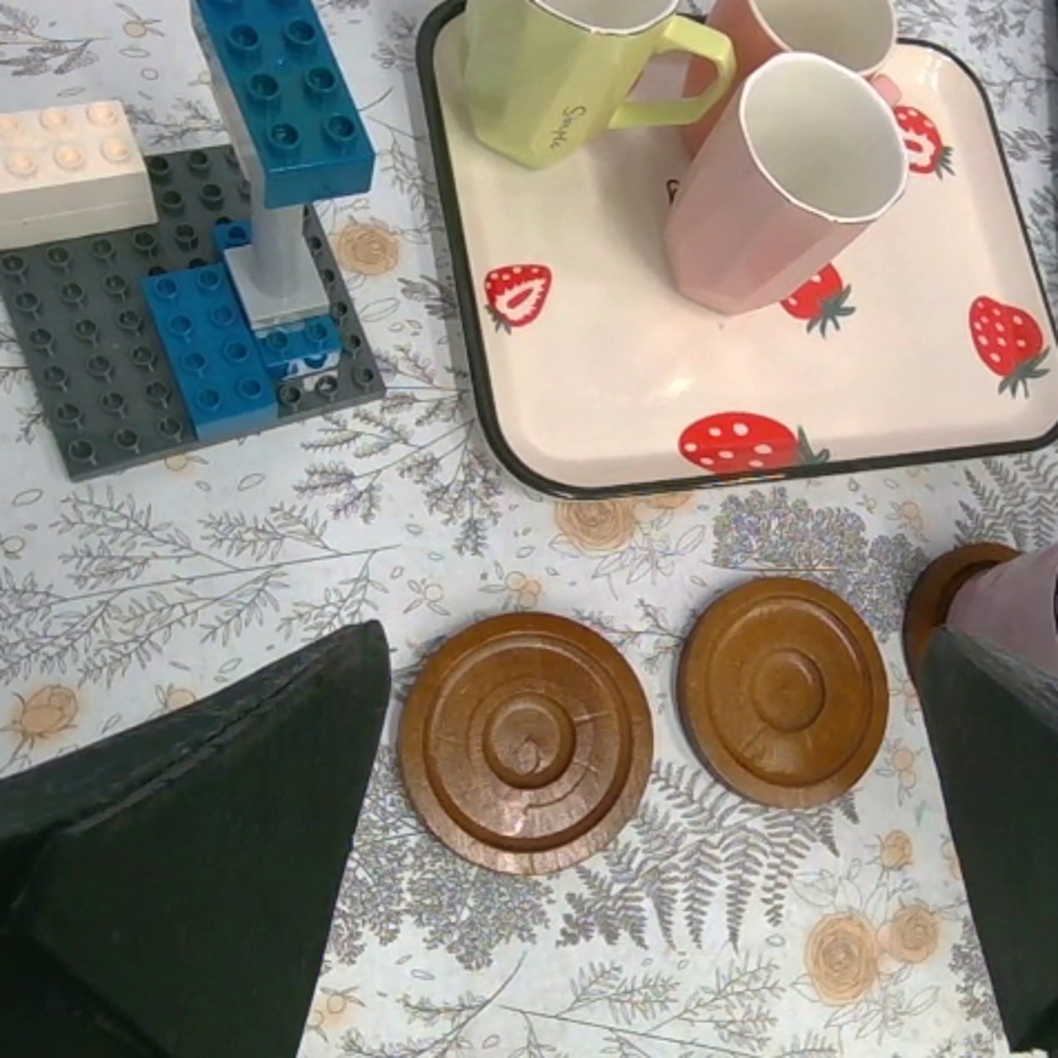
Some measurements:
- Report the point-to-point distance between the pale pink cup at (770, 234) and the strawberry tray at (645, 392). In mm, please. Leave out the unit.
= 102
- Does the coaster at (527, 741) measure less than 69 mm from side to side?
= no
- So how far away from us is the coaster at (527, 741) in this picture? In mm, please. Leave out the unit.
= 408
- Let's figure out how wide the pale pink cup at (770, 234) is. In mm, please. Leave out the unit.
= 75
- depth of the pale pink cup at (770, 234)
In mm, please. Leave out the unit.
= 411
